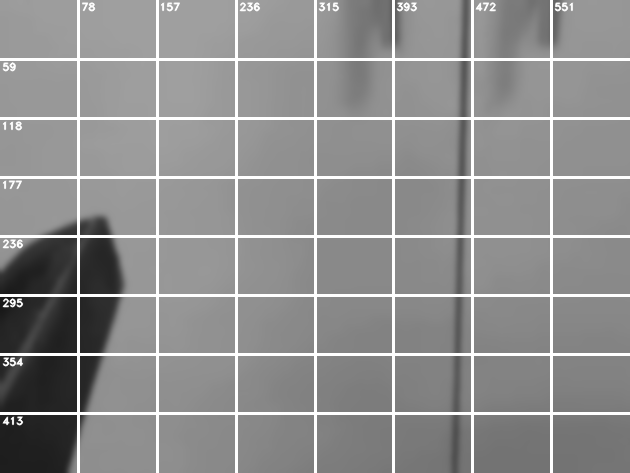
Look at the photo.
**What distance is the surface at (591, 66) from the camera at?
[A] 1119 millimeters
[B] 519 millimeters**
[B]

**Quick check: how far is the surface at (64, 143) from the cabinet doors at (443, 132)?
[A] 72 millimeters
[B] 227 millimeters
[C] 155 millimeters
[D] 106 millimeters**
[B]

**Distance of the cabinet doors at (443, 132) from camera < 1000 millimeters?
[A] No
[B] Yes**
[B]

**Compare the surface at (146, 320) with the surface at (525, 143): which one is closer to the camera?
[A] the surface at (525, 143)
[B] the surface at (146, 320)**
[A]

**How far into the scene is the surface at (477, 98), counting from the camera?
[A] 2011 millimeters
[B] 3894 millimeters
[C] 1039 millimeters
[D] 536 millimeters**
[D]

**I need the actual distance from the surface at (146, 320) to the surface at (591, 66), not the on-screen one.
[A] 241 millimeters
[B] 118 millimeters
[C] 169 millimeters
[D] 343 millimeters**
[D]

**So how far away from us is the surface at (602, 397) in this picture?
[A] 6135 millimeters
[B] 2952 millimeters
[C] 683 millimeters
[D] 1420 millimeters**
[C]

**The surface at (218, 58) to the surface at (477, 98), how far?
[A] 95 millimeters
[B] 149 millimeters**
[B]

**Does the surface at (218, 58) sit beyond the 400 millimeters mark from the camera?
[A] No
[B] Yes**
[B]

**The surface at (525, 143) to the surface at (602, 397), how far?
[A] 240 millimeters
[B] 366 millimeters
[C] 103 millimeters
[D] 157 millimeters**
[A]

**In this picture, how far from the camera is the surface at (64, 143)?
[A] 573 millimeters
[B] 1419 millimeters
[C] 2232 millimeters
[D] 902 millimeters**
[A]

